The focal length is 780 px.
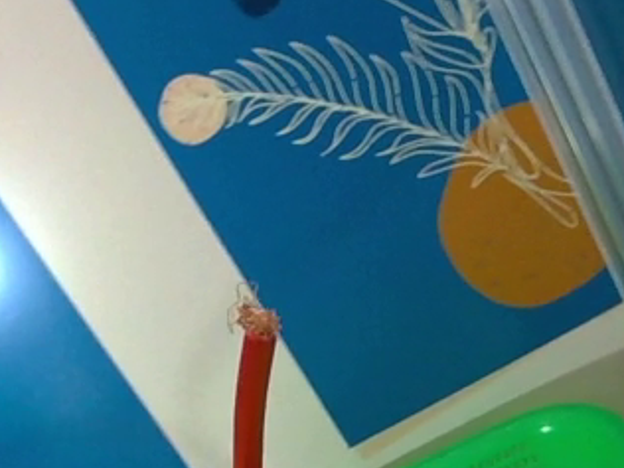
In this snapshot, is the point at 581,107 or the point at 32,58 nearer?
the point at 32,58

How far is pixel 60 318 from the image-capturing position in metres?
0.59

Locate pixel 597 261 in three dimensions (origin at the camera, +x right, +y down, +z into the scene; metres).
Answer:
(0.224, 0.022, 0.635)

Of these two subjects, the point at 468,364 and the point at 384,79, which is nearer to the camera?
the point at 384,79

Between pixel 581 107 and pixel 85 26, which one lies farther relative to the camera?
pixel 581 107

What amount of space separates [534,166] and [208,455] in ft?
1.14

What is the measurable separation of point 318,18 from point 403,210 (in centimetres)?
15.6

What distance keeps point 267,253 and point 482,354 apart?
0.20m

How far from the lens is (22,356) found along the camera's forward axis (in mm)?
594

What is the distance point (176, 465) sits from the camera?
25.07 inches

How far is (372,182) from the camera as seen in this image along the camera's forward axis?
593 mm

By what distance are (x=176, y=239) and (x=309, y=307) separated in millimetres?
117

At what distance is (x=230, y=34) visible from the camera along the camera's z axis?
55.1 cm

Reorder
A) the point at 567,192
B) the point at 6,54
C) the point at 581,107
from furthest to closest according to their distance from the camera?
the point at 567,192
the point at 581,107
the point at 6,54

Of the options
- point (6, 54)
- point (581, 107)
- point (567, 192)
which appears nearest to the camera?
point (6, 54)

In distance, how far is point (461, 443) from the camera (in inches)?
24.62

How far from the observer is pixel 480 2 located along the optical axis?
56.8 centimetres

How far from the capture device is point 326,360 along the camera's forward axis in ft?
2.06

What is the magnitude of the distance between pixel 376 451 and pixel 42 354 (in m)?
0.29

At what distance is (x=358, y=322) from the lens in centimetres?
62.3

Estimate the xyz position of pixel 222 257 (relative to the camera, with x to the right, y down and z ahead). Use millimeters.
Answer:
(-70, 18, 594)

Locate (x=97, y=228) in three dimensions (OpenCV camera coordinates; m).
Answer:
(-0.162, -0.004, 0.575)

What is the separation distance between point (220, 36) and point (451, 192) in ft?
0.69
